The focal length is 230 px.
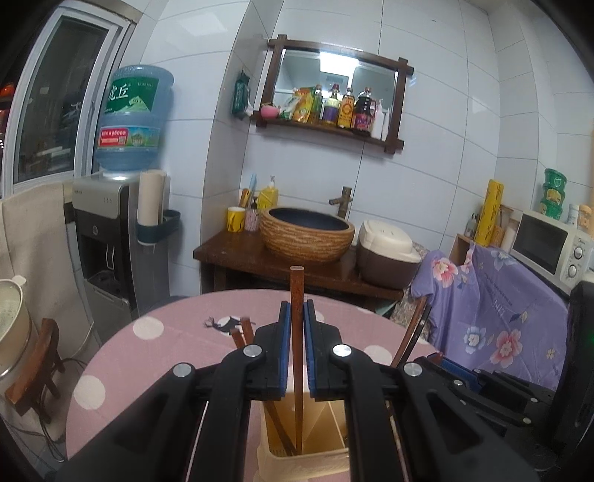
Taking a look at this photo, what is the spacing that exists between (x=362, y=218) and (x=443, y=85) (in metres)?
0.973

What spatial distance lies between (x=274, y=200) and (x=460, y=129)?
1.150m

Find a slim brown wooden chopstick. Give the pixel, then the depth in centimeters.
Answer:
[296, 297], 11.9 centimeters

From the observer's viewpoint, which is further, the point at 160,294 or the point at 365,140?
the point at 365,140

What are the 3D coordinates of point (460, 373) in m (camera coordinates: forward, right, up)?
(0.121, 0.125, -0.095)

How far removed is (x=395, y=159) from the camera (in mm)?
1035

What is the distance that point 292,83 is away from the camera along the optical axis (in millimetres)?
959

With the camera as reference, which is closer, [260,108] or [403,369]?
[403,369]

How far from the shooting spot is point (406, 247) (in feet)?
2.283

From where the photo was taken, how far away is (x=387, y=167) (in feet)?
3.460

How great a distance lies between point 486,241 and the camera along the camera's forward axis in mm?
890

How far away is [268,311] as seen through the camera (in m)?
0.539

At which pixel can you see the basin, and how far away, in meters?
[306, 234], 0.757 meters

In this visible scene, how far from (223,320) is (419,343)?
1.602ft

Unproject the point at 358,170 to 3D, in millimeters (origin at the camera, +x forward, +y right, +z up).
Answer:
(1076, 311, 399)

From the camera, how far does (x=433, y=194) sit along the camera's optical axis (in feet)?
3.513

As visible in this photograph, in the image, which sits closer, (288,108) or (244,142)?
(288,108)

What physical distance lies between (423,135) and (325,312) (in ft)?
3.449

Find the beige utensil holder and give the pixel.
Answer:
(307,443)

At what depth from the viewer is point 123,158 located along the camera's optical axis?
1.779 ft
